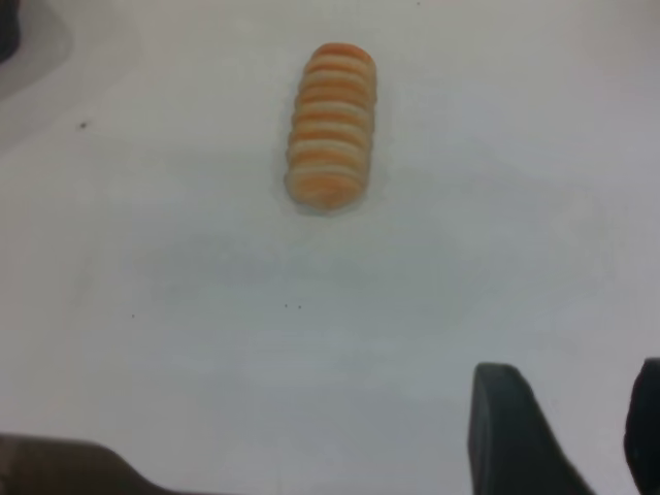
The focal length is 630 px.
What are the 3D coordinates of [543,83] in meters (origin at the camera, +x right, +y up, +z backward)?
(0.188, 0.146, -0.545)

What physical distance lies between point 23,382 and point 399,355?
0.250 m

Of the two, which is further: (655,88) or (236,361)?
(655,88)

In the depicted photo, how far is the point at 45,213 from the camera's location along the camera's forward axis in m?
0.468

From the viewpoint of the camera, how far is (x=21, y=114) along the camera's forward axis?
1.654ft

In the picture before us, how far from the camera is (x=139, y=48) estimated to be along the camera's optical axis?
1.770 ft

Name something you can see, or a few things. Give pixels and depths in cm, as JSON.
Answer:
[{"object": "bread", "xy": [330, 126], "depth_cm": 46.3}]

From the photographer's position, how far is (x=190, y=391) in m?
0.417

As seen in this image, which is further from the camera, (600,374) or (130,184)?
(130,184)

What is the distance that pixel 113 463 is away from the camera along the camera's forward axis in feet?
1.298

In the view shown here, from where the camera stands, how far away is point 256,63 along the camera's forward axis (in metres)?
0.540

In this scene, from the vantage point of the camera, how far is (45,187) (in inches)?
18.78

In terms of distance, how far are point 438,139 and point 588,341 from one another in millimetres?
194

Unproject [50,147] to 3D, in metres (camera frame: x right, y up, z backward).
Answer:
(-0.214, 0.082, -0.492)

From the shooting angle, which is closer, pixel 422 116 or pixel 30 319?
pixel 30 319

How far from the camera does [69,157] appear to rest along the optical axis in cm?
49.0

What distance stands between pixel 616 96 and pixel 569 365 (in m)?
0.248

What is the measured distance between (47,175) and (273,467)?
27.7 centimetres
